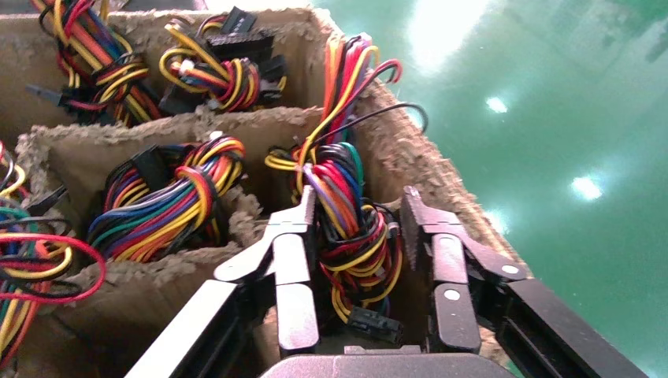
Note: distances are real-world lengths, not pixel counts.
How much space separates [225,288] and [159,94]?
208mm

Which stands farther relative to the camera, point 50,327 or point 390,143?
point 390,143

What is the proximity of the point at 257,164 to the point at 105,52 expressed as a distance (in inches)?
4.42

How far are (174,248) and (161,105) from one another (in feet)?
0.302

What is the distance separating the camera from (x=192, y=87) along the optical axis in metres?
0.202

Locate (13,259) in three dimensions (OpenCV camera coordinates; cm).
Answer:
(-11.0, 2.3, 11.6)

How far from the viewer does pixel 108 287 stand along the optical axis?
0.467 feet

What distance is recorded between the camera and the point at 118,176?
191mm

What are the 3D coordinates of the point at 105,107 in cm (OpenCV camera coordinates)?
(-14.6, -5.4, 21.5)

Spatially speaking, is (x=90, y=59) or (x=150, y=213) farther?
(x=90, y=59)

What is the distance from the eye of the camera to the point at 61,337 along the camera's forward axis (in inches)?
5.65

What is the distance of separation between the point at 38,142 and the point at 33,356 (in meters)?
0.110

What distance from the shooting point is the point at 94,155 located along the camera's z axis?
0.191 metres

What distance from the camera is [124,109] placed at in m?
0.224

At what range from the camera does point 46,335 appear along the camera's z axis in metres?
0.136

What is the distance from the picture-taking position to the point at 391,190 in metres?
0.209

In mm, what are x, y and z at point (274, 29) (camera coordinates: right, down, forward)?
(-47, -125, 262)

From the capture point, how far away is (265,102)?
0.226 meters

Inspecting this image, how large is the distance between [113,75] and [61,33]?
32mm

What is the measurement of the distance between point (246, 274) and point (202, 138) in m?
0.132

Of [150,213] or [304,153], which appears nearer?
[150,213]
